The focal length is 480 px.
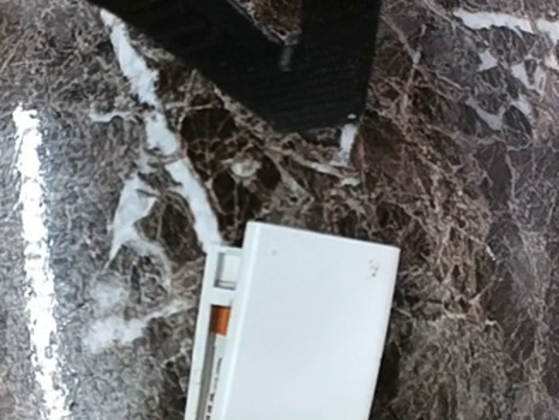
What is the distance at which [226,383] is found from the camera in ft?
0.263

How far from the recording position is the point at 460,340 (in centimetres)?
11.0

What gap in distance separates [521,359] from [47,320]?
12.0 centimetres

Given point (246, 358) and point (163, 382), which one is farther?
point (163, 382)

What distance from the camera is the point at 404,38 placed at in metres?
0.123

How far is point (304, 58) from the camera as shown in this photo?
0.211ft

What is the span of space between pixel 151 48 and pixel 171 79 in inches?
0.44

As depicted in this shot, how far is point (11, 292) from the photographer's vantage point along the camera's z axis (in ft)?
0.354

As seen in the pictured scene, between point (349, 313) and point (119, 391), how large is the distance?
6.0cm

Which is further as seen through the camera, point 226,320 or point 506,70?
point 506,70

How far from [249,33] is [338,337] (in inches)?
2.05

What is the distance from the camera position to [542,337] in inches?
4.37

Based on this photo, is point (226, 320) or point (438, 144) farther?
point (438, 144)

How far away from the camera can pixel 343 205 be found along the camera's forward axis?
0.377ft

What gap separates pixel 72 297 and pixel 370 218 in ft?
0.244

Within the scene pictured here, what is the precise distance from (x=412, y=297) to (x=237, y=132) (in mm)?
58

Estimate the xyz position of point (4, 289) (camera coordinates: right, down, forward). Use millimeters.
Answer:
(-69, 20, 108)

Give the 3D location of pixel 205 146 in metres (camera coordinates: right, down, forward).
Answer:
(-0.018, -0.015, 0.116)

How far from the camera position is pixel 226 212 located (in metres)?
0.114

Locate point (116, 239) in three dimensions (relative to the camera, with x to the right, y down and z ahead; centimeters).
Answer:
(-3.9, 0.7, 11.1)

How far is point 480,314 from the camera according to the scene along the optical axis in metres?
0.112
